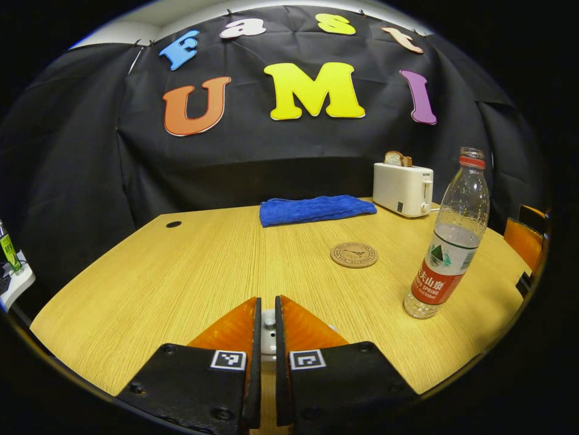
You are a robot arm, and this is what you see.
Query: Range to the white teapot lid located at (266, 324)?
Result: The depth is 0.117 m.
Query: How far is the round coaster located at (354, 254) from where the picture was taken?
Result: 0.341 m or so.
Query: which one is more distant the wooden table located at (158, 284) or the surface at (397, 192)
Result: the surface at (397, 192)
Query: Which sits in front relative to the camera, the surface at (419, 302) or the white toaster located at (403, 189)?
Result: The surface at (419, 302) is closer to the camera.
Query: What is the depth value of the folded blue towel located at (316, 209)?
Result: That's 0.551 m.
